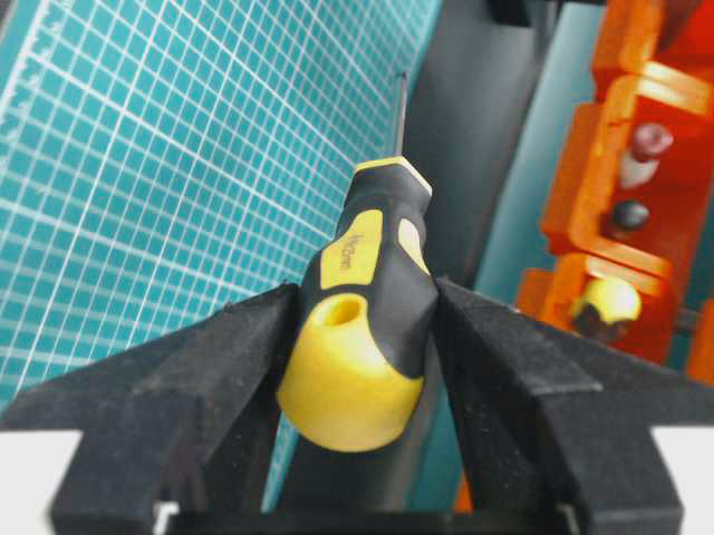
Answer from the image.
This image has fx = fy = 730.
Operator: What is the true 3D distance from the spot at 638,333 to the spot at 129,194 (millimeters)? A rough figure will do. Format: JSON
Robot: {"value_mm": 356}
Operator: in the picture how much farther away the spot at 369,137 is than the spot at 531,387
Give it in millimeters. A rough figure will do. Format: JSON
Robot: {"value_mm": 366}
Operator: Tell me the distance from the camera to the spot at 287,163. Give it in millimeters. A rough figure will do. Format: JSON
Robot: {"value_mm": 383}
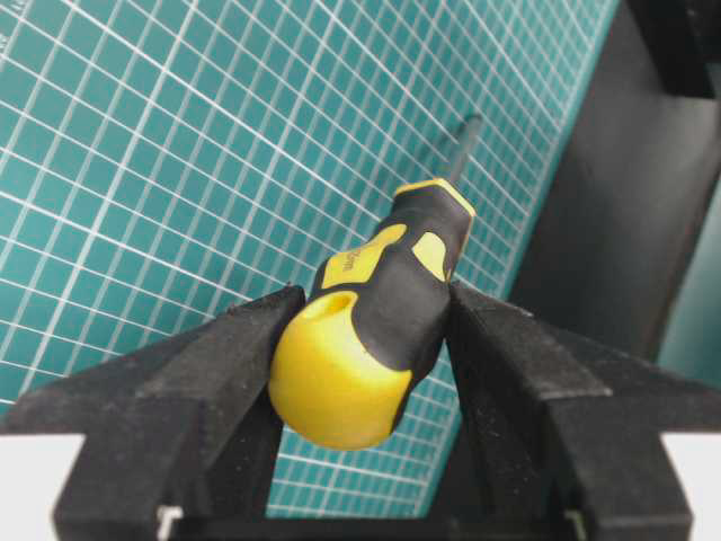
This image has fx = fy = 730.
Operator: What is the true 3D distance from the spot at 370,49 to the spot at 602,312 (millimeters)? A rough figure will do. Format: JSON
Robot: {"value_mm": 255}
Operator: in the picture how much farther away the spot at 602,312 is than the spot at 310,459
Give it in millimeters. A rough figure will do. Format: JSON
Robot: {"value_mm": 150}
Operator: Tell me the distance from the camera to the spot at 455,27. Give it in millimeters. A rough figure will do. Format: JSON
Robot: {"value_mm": 267}
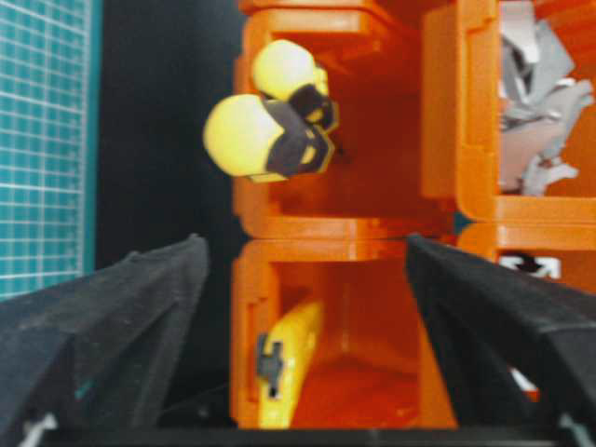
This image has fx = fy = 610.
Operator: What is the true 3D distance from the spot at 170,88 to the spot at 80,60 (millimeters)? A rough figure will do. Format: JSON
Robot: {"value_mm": 82}
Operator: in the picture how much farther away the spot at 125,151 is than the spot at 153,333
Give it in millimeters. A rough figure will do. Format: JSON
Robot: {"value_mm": 268}
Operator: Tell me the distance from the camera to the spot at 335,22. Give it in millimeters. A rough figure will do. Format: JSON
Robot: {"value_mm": 272}
